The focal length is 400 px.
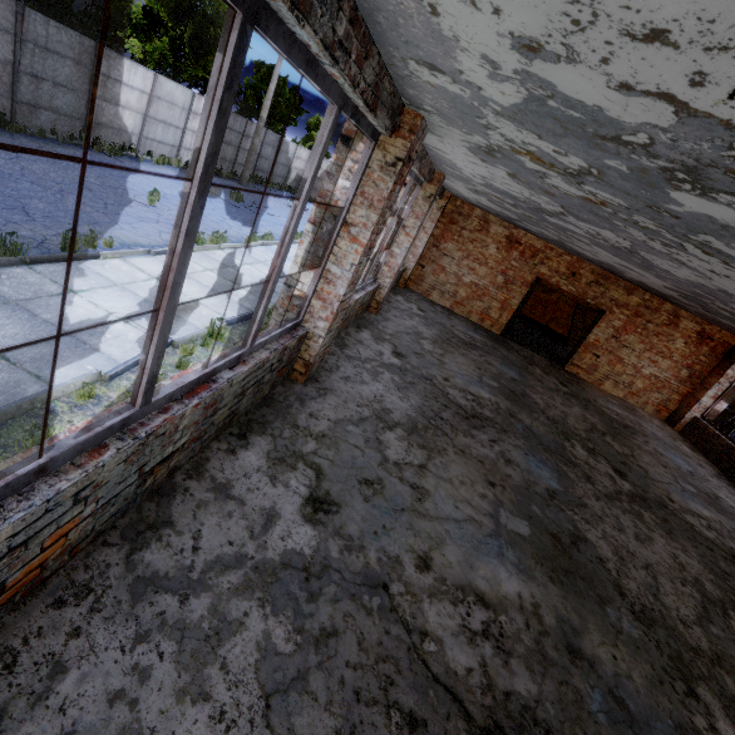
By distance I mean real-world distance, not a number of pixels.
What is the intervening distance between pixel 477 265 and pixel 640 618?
1086 centimetres

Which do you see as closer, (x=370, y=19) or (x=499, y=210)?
(x=370, y=19)

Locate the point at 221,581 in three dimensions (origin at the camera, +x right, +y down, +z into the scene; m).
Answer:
(-0.92, 1.35, 2.52)

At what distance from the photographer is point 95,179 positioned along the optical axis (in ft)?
42.2

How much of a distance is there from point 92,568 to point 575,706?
3348 millimetres

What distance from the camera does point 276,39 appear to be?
1820 mm

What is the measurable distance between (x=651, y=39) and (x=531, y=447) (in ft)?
19.9

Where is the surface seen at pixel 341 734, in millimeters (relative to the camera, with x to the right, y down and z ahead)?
(-139, 1934, 2134)

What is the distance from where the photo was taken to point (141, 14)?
66.3 ft

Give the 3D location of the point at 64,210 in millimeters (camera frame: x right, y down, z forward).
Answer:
(-7427, -3859, 9598)

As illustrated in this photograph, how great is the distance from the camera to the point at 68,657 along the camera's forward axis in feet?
6.19

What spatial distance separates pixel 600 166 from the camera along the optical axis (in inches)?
109

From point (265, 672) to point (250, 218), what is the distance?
18732 mm

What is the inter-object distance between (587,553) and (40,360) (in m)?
7.09

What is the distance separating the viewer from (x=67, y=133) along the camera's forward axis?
15690mm

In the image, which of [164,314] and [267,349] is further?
[267,349]

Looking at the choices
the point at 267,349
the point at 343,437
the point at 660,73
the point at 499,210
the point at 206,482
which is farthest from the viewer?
the point at 499,210

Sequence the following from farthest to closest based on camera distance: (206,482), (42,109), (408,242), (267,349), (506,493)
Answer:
(42,109) → (408,242) → (506,493) → (267,349) → (206,482)

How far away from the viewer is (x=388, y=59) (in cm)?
273

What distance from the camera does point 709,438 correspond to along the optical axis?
11.7m

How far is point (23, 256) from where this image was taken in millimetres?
6723

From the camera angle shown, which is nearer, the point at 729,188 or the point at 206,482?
the point at 729,188

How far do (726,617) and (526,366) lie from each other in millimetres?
7208
